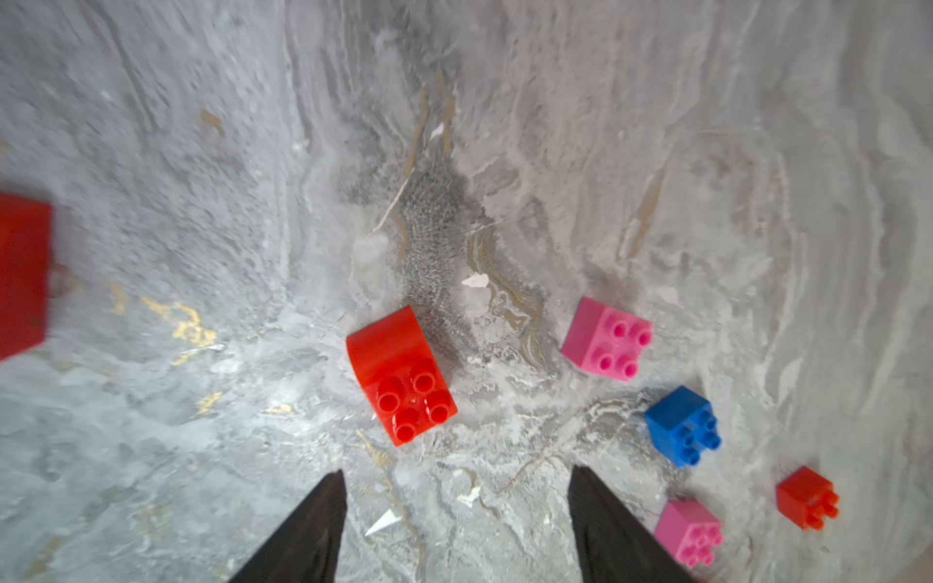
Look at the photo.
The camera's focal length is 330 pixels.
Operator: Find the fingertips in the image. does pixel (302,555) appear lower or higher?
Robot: Pixel (302,555) is lower in the image.
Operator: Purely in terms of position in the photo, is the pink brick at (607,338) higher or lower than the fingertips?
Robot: In the photo, the pink brick at (607,338) appears higher than the fingertips.
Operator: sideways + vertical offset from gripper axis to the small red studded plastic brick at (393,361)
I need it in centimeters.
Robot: Shift it 2.6 cm left and 0.7 cm up.
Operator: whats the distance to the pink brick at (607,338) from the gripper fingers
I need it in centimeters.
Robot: roughly 9.9 cm
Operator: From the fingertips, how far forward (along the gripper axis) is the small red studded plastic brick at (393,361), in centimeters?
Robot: Estimated 4.5 cm.
